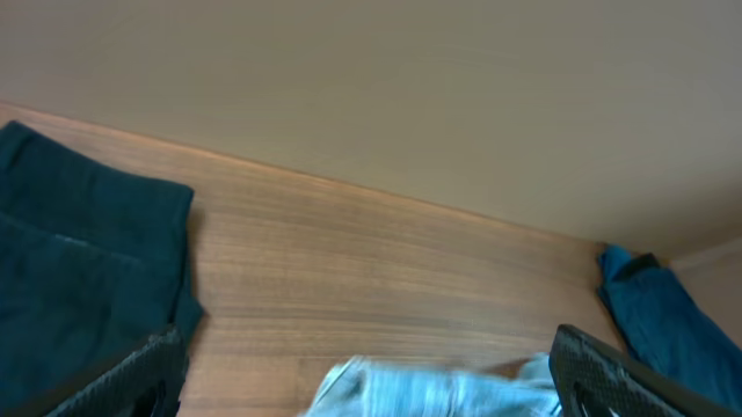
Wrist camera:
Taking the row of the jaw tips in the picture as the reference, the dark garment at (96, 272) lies above it.
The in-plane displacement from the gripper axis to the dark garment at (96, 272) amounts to 26.5 centimetres to the left and 14.0 centimetres down.
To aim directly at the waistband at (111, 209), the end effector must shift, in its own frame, down.
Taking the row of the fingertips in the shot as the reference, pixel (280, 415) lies below it.
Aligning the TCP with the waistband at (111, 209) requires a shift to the left.
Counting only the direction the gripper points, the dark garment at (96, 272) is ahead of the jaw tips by 22.4 centimetres.
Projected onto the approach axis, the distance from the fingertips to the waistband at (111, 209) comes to 28.4 centimetres.
